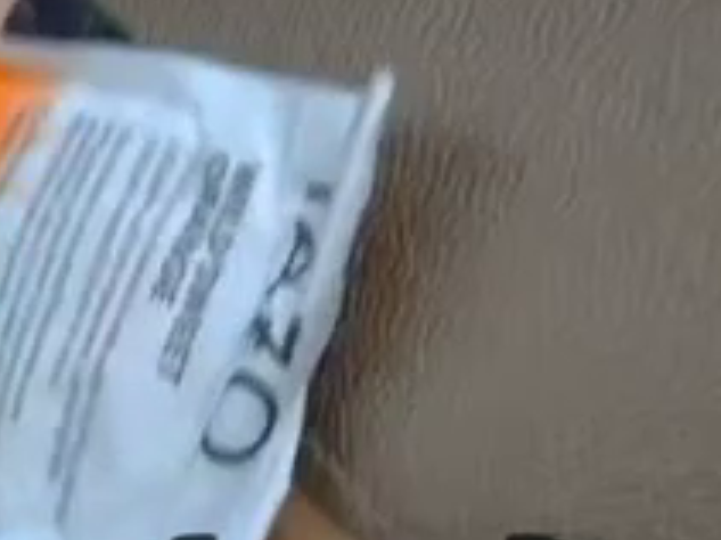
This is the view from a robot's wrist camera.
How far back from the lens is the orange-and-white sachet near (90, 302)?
12.8cm
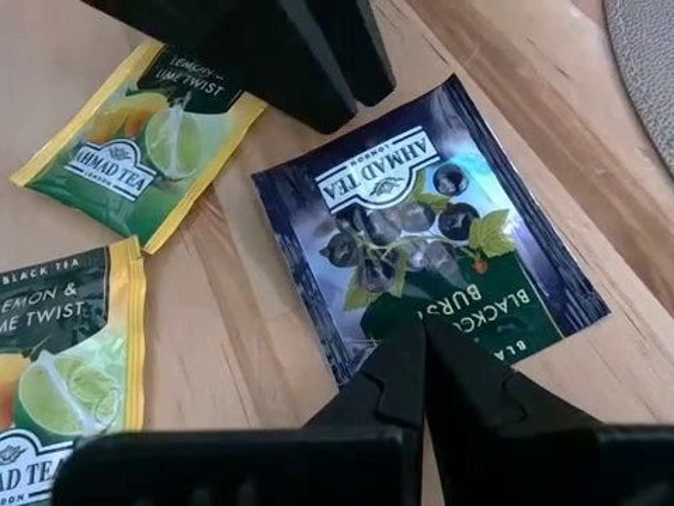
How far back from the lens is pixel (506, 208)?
9.6cm
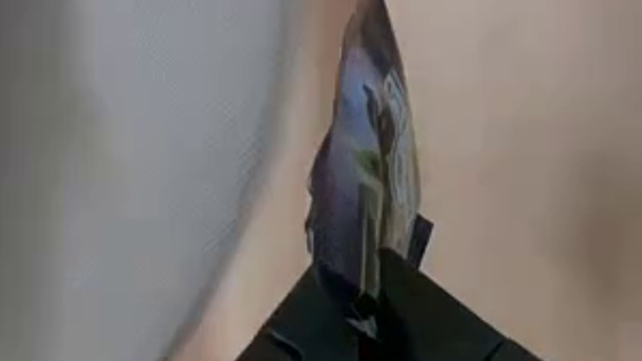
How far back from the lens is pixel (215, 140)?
18.9cm
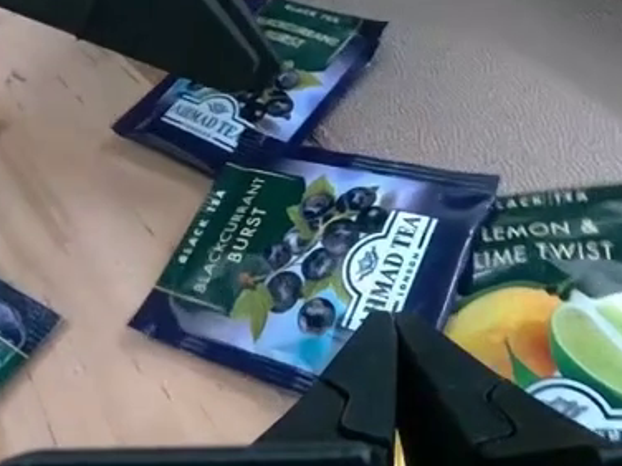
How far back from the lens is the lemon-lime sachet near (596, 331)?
10.6cm
